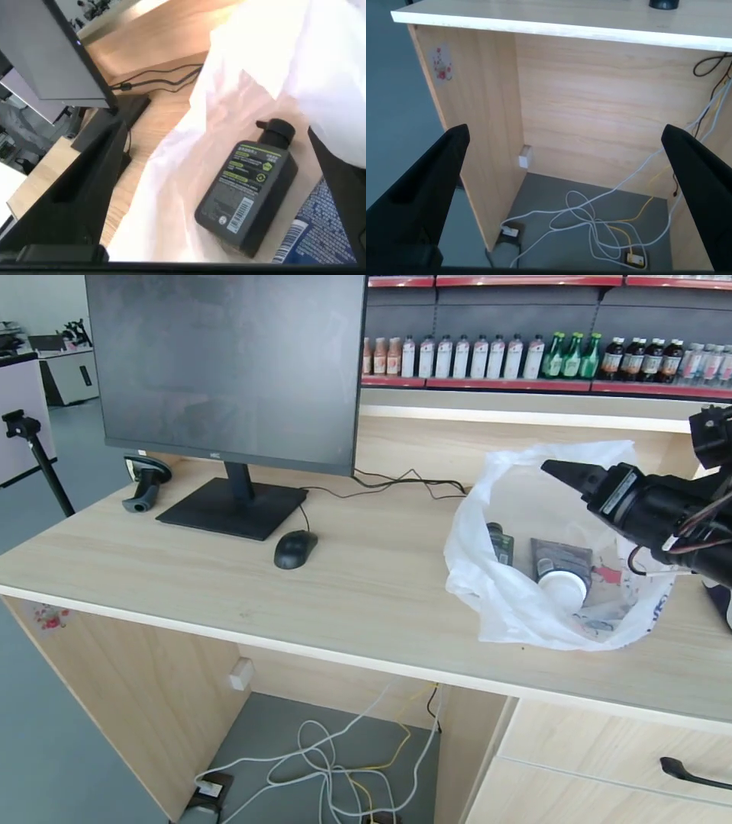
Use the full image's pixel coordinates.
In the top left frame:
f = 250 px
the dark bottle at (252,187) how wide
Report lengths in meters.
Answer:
0.070 meters
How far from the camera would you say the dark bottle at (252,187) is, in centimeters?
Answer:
24.1 centimeters
